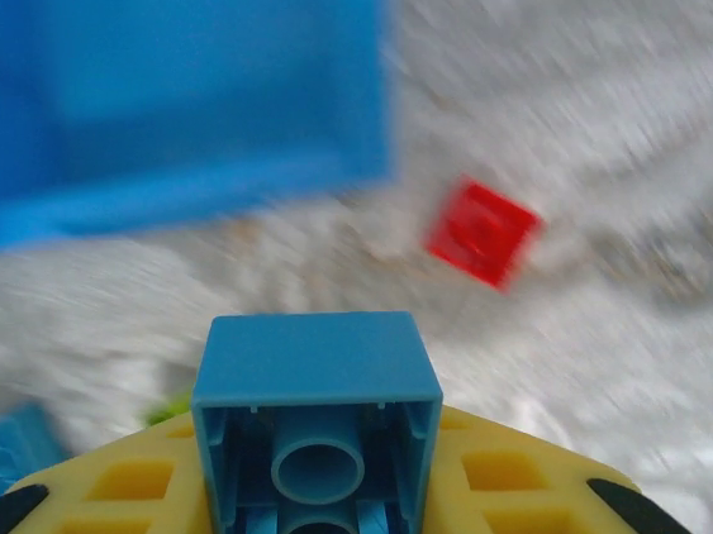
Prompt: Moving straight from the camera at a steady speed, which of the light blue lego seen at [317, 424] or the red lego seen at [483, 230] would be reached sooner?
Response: The light blue lego.

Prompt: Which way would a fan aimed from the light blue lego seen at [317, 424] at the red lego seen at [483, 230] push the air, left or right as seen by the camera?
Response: Right.

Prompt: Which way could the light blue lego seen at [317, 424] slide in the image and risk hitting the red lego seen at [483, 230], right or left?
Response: Right.

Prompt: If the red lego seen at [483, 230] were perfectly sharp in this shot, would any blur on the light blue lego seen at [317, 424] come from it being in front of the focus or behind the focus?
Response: In front of the focus.

